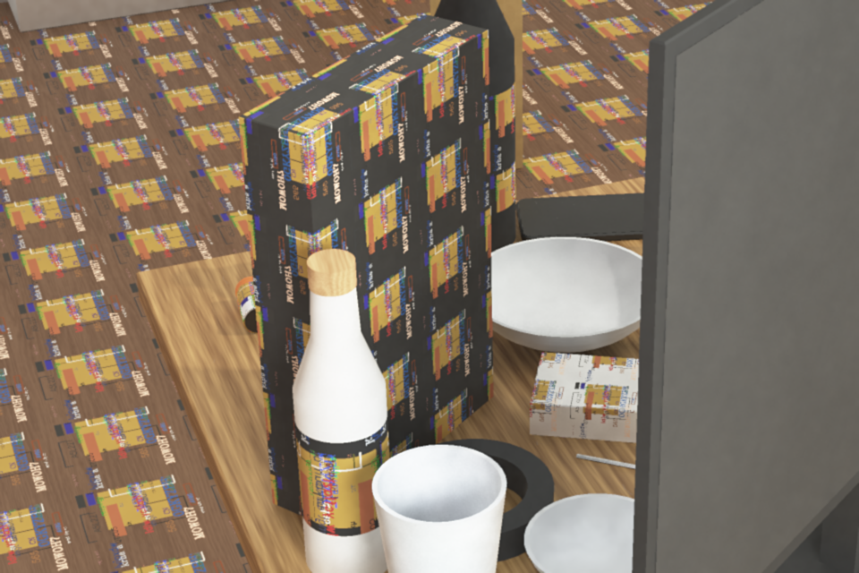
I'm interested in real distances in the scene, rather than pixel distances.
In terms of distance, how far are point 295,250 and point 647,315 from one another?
1.261 ft

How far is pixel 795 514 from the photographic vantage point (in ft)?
3.562

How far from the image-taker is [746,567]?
104.9cm

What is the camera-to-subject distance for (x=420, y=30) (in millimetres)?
1291

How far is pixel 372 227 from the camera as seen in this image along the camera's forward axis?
4.072 ft

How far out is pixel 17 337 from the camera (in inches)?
110.62

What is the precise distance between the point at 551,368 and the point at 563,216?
0.919 feet

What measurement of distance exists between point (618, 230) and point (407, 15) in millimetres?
2263

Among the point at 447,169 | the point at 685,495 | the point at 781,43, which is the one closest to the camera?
the point at 781,43

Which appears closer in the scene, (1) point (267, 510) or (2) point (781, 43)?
(2) point (781, 43)

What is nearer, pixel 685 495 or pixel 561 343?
pixel 685 495

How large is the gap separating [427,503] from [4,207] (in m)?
2.105

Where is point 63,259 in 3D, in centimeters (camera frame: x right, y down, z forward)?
(-58.6, -4.4, 301.2)

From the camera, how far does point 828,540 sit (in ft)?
4.050

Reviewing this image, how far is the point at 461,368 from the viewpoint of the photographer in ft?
4.560

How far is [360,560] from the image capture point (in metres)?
1.248

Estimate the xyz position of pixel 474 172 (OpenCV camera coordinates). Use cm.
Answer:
(3.2, -8.0, 132.8)
